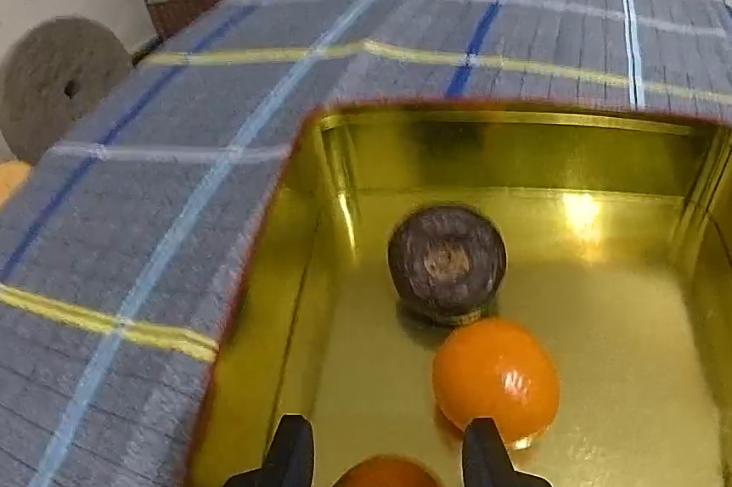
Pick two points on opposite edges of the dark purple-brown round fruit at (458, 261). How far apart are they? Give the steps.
True size ≈ 3.9 cm
Endpoints: (392, 280), (504, 248)
Size in the image = √((504 − 392)² + (280 − 248)²) = 116 px
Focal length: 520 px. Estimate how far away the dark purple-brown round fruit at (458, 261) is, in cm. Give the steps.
Depth = focal length × true size / size in the image = 520 × 3.9 / 116 = 17.5 cm
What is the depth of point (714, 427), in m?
0.146
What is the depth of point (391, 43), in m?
0.311
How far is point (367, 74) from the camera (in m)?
0.289
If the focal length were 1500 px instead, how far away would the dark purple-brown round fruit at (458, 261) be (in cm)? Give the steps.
Depth = focal length × true size / size in the image = 1500 × 3.9 / 116 = 50.4 cm
